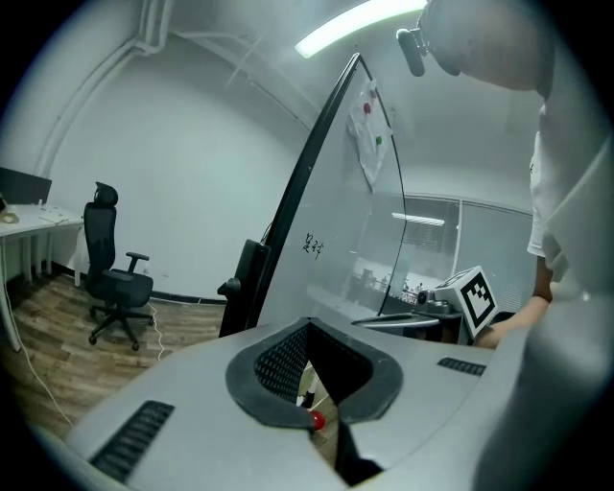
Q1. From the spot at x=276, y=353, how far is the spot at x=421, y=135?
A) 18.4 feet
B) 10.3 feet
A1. B

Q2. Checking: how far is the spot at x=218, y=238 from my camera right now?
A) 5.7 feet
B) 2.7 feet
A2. A

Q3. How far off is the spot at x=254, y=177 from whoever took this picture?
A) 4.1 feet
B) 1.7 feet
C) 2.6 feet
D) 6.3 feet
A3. D

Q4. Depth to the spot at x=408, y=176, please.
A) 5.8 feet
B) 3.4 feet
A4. A

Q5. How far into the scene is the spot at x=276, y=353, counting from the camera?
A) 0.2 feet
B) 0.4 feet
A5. A

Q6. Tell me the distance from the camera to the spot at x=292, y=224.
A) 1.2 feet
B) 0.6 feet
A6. B

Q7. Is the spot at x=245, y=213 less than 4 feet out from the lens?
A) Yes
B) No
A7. B

